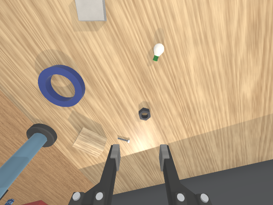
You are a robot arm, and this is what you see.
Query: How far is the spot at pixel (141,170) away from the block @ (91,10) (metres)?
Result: 0.545m
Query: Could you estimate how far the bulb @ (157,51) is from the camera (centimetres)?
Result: 30.2cm
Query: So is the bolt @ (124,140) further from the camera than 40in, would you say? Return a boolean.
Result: false
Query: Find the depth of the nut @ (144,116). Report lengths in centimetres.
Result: 40.7cm
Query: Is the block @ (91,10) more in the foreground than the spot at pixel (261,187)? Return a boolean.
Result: true
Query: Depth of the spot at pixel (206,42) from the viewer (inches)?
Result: 12.3in
